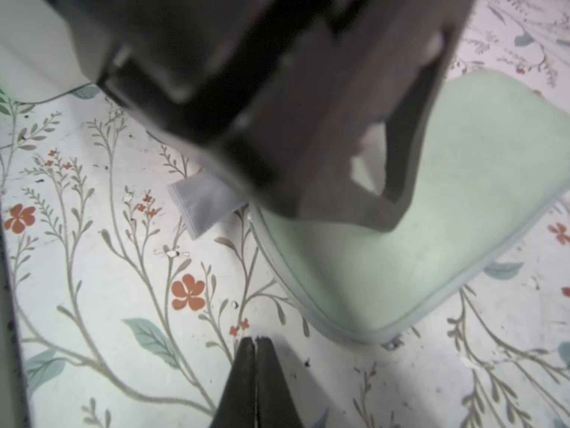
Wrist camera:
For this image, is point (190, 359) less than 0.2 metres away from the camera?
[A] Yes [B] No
[A]
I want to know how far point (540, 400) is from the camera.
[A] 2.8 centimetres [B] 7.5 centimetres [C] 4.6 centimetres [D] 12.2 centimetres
[D]
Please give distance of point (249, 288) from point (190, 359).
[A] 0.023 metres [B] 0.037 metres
[B]
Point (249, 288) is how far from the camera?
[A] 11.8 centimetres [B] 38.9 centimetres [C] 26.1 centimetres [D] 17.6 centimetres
[A]
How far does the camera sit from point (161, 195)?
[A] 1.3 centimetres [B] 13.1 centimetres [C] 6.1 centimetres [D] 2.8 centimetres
[B]
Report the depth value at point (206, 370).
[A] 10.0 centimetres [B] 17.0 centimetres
[A]
